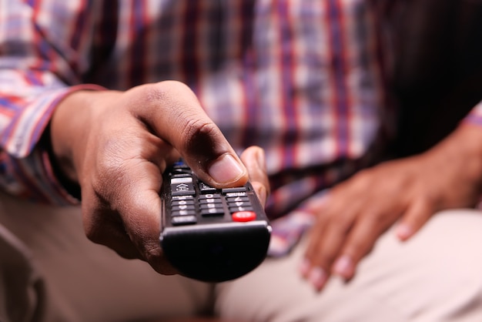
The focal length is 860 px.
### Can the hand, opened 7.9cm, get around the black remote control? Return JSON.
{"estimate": true}

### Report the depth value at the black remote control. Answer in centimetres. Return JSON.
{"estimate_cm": 35.7}

